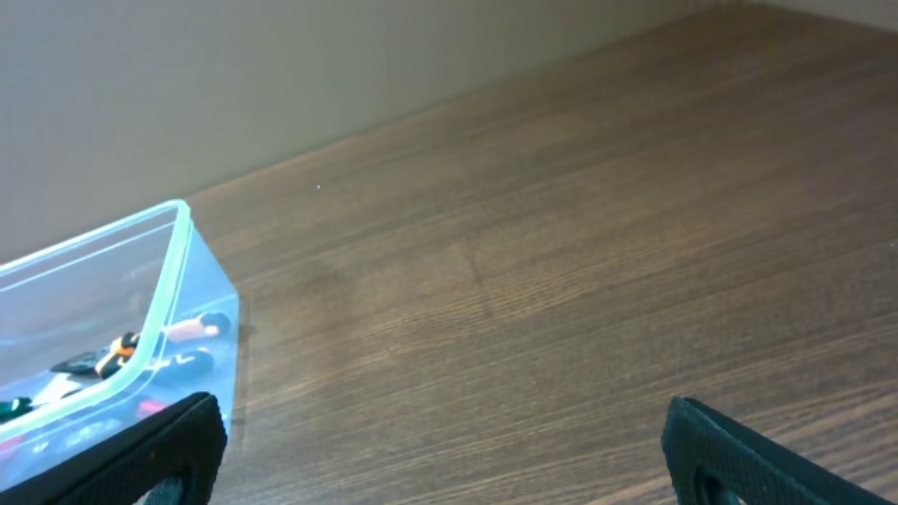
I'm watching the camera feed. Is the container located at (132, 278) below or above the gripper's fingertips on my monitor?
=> The container located at (132, 278) appears above the gripper's fingertips in the shot.
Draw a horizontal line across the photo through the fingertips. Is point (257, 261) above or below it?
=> Point (257, 261) appears above the fingertips in the photo.
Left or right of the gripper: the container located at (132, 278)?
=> I'm going with left.
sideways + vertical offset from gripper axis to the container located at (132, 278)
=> Move 25.4 centimeters to the left and 10.1 centimeters down.
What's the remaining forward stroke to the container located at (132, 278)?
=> Approximately 24.9 centimeters.
